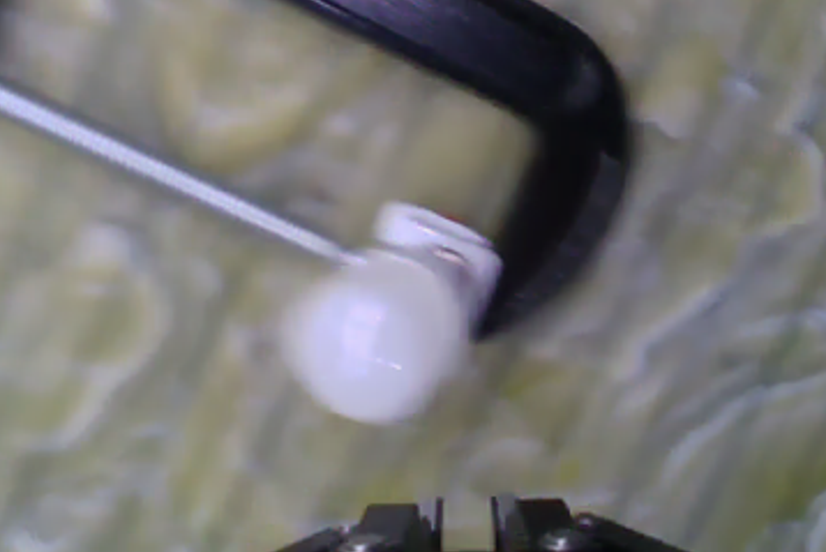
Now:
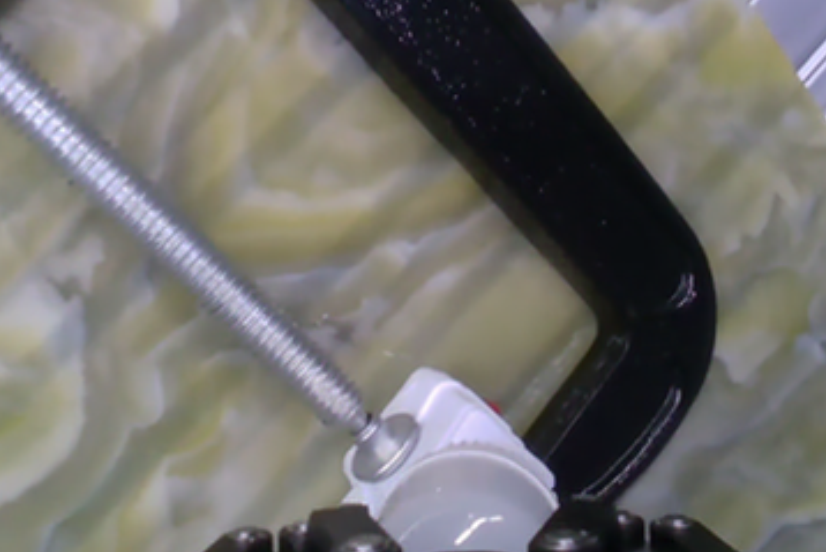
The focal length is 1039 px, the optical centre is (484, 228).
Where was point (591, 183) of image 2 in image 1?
[469, 22]
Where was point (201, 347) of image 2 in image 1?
[229, 236]
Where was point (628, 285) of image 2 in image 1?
[532, 90]
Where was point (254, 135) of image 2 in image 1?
[201, 77]
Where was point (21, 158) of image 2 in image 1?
[53, 147]
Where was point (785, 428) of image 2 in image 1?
[735, 159]
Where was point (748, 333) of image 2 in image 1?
[671, 94]
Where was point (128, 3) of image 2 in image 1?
[71, 13]
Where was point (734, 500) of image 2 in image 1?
[705, 232]
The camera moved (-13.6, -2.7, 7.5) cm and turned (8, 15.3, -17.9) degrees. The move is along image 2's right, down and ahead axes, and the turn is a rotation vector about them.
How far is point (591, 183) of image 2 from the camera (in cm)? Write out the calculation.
Same point in image 1: (469, 22)
Lens distortion: small
With the camera's turn undone = (469, 22) rotated by (-8, -15.3, 17.9) degrees = (234, 126)
Disparity in x = 234 - 591 = -357 px
Pixels from centre = 234 - 484 = -250 px
Depth = (focal length * move right - pixels from centre * move ahead) / disparity = (1039 * (-13.6) - (-250) * 7.5) / (-357) = (-14130.4 - (-1875)) / (-357) = -12255.4 / (-357) = 34.3 cm
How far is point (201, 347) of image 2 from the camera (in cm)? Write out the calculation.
Same point in image 1: (229, 236)
Lens distortion: small
With the camera's turn undone = (229, 236) rotated by (-8, -15.3, 17.9) degrees = (-105, 254)
Disparity in x = -105 - 201 = -306 px
Pixels from centre = -105 - 484 = -589 px
Depth = (focal length * move right - pixels from centre * move ahead) / disparity = (1039 * (-13.6) - (-589) * 7.5) / (-306) = (-14130.4 - (-4417.5)) / (-306) = -9712.9 / (-306) = 31.7 cm
